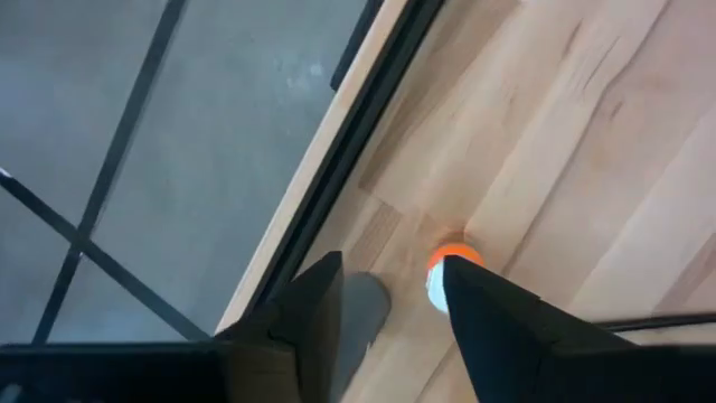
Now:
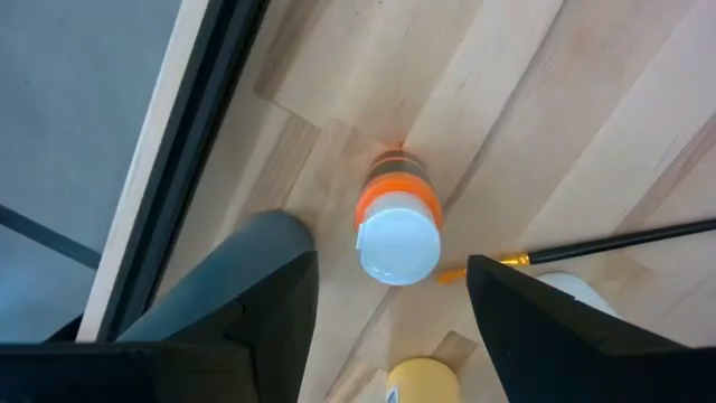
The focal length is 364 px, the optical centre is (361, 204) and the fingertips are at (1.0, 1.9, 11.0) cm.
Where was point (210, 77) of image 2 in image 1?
[334, 172]
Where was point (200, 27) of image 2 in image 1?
[332, 142]
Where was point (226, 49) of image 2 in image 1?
[347, 154]
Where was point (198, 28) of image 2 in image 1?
[330, 143]
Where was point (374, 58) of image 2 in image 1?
[444, 167]
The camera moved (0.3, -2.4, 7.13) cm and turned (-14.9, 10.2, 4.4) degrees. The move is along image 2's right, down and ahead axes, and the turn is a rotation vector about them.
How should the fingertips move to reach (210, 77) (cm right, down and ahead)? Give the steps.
Match in image 1: (334, 172)
Lens distortion: small
Without the rotation = (334, 172) rotated by (14.9, -10.2, -4.4) degrees = (257, 74)
Shift in x = 257 − 210 = 47 px
Pixels from centre = 257 − 361 = -104 px
Depth = (focal length × move right − pixels from centre × move ahead) ÷ shift = (364 × 0.3 − (-104) × 7.13) ÷ 47 = (109.2 − (-741.52)) ÷ 47 = 850.72 ÷ 47 = 18.1 cm
Right of the camera = (x − centre x) × depth ÷ focal length = (210 − 361) × 18.1 ÷ 364 = -7.5 cm
Down from the camera = (y − centre y) × depth ÷ focal length = (77 − 204) × 18.1 ÷ 364 = -6.3 cm
Offset = (right, down, depth) − fingertips = (-7.5, -6.3, 18.1) − (1.0, 1.9, 11.0) = (-8.5, -8.2, 7.1) cm
Between the fingers? no
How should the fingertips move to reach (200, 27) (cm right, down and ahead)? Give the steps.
Match in image 1: (332, 142)
Lens distortion: small
Without the rotation = (332, 142) rotated by (14.9, -10.2, -4.4) degrees = (250, 39)
Shift in x = 250 − 200 = 50 px
Pixels from centre = 250 − 361 = -111 px
Depth = (focal length × move right − pixels from centre × move ahead) ÷ shift = (364 × 0.3 − (-111) × 7.13) ÷ 50 = (109.2 − (-791.43)) ÷ 50 = 900.63 ÷ 50 = 18.0 cm
Right of the camera ≈ -8.0 cm
Down from the camera ≈ -8.9 cm
Offset = (right, down, depth) − fingertips = (-8.0, -8.9, 18.0) − (1.0, 1.9, 11.0) = (-9.0, -10.8, 7.0) cm
Between the fingers? no
